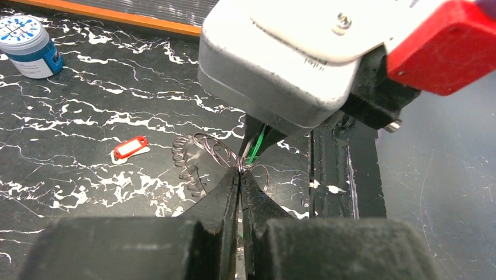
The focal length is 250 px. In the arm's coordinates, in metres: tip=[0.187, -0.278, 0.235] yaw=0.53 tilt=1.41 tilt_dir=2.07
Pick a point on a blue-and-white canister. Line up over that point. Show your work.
Blue-and-white canister: at (26, 44)
Where the gripper would land: (239, 172)
Offset right in the image ~ -0.284 m
Offset up in the image ~ 0.239 m
Image right, in the arm's axes = (cos(yaw), sin(yaw)) = (cos(0.53), sin(0.53)) = (0.863, 0.506)
Image up, in the arm's axes = (-sin(yaw), cos(yaw)) = (-0.506, 0.863)
Move = offset right * image right + offset up * image up = -0.284 * (0.863, 0.506) + 0.239 * (-0.506, 0.863) = (-0.366, 0.063) m
New position = tip + move = (0.187, -0.278) + (-0.366, 0.063) = (-0.179, -0.215) m
Distance to move = sqrt((-0.366)**2 + 0.063**2) = 0.371 m
Lined up already (within 0.02 m)? 0.371 >= 0.02, so no
